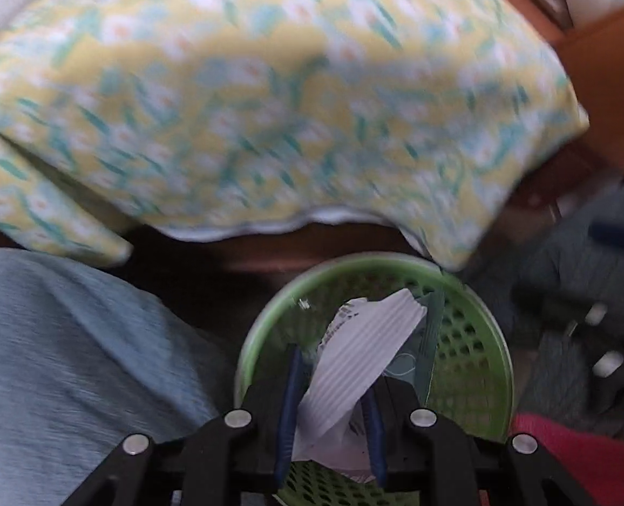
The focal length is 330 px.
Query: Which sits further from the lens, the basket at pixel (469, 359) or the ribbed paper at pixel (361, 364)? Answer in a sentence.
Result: Checking the ribbed paper at pixel (361, 364) against the basket at pixel (469, 359), the farther from the camera turns out to be the basket.
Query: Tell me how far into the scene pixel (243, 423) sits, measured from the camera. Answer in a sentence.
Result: Pixel (243, 423) is at a depth of 2.8 inches.
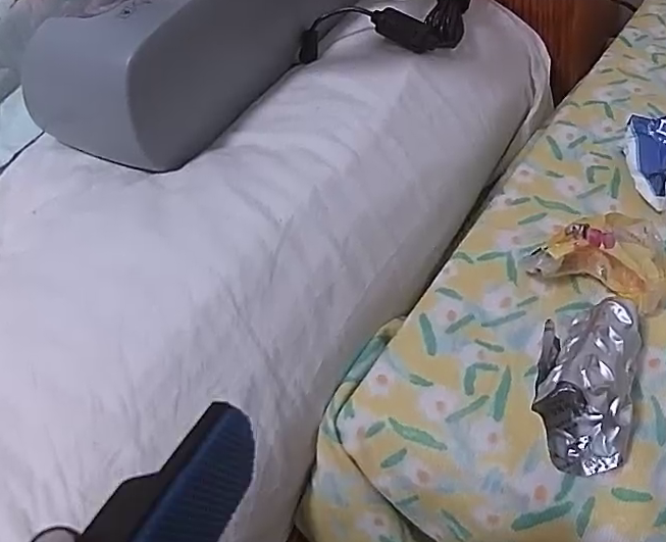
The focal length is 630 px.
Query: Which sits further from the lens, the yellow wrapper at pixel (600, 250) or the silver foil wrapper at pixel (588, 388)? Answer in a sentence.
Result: Checking the silver foil wrapper at pixel (588, 388) against the yellow wrapper at pixel (600, 250), the farther from the camera turns out to be the yellow wrapper.
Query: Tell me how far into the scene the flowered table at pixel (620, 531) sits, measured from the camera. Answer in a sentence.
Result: The flowered table at pixel (620, 531) is at a depth of 8.6 inches.
